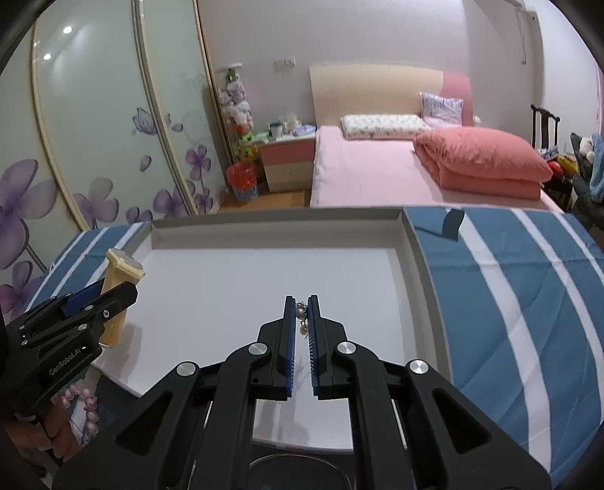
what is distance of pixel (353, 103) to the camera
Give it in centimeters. 165.9
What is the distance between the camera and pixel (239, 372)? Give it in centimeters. 6.1
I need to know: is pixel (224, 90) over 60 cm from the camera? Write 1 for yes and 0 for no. 1
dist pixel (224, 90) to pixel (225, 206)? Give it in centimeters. 104.4
